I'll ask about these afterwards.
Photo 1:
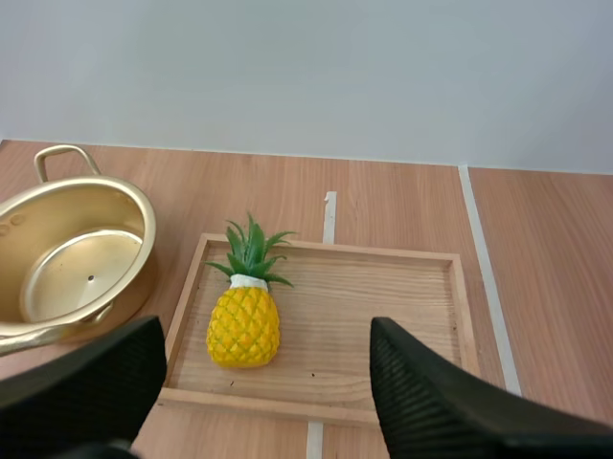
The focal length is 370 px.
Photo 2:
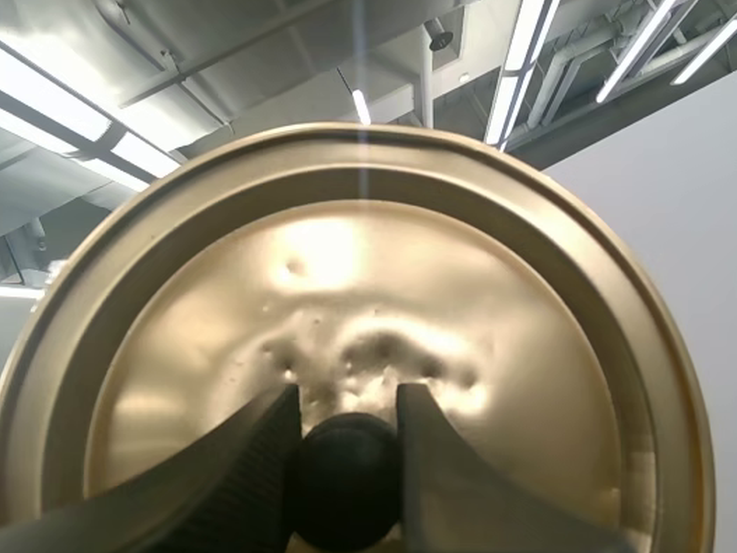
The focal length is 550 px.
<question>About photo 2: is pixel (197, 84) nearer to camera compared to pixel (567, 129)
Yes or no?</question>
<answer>Yes.</answer>
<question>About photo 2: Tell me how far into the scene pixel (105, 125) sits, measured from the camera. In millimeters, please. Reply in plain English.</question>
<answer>Roughly 1147 millimeters from the viewpoint.</answer>
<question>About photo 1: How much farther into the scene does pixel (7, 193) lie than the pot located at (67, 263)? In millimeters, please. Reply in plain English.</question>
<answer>Something like 64 millimeters.</answer>
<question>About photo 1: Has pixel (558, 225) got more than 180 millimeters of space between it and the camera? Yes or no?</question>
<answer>Yes.</answer>
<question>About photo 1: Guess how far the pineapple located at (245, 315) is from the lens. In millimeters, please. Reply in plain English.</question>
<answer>It's about 281 millimeters away.</answer>
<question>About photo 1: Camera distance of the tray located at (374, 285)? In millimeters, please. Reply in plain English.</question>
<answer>Approximately 359 millimeters.</answer>
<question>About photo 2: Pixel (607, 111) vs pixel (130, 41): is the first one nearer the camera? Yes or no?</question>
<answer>No.</answer>
